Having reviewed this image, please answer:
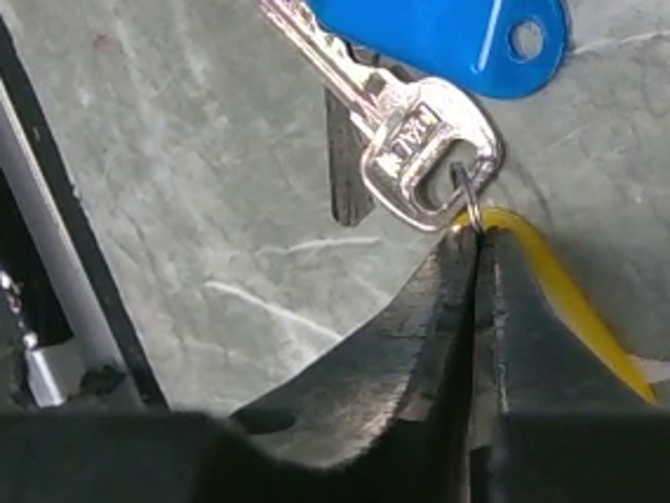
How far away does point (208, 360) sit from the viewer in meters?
0.212

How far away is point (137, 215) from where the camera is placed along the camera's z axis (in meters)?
0.212

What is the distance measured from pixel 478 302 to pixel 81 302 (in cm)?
16.0

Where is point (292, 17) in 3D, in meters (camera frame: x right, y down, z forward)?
(-0.007, -0.042, 0.166)

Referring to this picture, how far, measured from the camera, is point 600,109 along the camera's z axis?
13.2cm

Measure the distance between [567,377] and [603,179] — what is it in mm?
58

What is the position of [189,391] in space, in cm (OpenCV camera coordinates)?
(-3.1, 3.0, 22.1)

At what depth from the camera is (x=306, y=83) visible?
0.554 feet

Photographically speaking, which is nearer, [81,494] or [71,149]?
[81,494]

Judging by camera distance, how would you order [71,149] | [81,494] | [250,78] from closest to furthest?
[81,494], [250,78], [71,149]

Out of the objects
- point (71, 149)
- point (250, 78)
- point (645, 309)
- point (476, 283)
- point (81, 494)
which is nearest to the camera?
point (81, 494)

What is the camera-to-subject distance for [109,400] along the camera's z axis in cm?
25.0

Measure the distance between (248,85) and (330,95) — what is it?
20mm

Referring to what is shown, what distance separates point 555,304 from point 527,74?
0.119 ft

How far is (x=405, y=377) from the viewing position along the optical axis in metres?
0.089

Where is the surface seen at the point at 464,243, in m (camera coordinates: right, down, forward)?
(0.019, -0.001, 0.136)

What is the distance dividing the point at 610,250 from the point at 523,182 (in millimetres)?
18

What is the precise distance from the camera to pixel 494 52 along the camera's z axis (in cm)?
13.5

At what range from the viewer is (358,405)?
0.271 ft

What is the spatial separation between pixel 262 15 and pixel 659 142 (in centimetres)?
7.9

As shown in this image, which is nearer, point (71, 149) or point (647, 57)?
point (647, 57)

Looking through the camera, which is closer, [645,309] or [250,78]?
[645,309]

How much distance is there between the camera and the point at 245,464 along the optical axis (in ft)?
0.132
